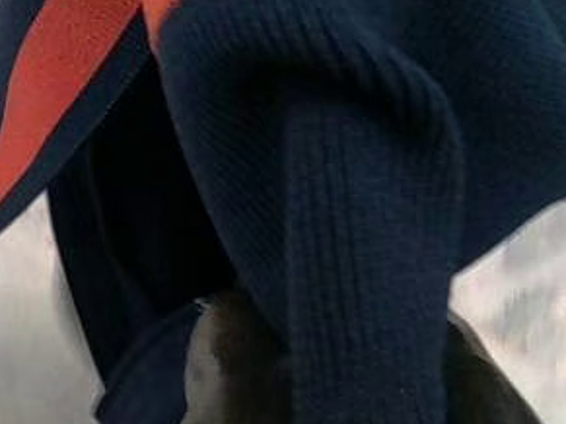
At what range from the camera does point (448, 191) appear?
0.06 meters

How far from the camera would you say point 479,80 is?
0.222 feet

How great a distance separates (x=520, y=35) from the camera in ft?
0.22

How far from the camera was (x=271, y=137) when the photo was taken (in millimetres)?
63

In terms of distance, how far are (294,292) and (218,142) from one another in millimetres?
14

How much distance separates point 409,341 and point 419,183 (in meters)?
0.01

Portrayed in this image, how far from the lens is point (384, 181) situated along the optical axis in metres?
0.06

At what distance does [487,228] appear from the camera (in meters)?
0.07

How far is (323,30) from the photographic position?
60mm

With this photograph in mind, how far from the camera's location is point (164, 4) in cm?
6.4

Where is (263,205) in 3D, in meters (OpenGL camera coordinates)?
(-0.002, 0.000, -0.066)

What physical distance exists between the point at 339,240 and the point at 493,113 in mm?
20

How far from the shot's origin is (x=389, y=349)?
5.8 centimetres

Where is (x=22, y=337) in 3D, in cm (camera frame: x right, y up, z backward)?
(-23.9, -11.5, -70.1)

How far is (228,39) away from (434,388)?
31 millimetres

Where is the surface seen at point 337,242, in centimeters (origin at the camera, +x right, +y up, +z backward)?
(0.4, -0.2, -5.8)
